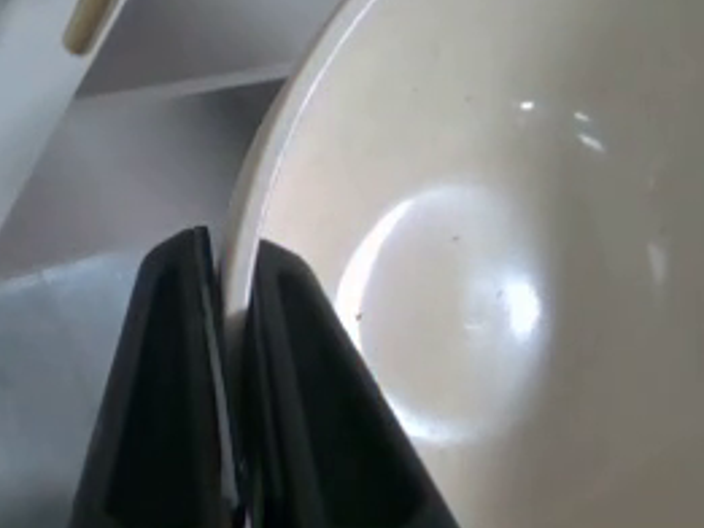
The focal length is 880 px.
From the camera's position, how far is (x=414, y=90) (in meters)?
0.17

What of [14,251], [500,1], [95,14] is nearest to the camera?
[500,1]

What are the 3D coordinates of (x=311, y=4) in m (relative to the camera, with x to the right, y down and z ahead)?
(-0.028, -0.167, 0.578)

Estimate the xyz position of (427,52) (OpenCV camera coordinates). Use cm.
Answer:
(1.2, -3.7, 16.3)

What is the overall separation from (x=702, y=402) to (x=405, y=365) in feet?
0.20

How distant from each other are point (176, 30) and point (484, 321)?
1.224ft

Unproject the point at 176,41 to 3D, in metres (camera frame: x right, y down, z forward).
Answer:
(-0.102, -0.130, 0.507)

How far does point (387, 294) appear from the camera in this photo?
182mm

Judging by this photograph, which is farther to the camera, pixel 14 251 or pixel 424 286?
pixel 14 251

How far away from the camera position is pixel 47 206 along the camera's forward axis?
0.70 metres

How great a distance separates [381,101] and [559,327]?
6.7 centimetres

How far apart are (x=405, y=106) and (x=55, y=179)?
607 mm

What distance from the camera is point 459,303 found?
0.19 m

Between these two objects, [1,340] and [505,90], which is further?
[1,340]

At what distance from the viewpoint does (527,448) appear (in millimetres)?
196

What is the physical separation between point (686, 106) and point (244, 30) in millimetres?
390

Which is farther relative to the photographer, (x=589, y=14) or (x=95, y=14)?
(x=95, y=14)

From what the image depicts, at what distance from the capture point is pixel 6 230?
679 millimetres

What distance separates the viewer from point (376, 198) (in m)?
0.18

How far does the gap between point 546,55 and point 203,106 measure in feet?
2.23

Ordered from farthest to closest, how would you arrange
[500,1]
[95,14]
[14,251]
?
[14,251] → [95,14] → [500,1]

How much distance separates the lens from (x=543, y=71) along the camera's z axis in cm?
18.1

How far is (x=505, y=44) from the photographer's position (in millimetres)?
172
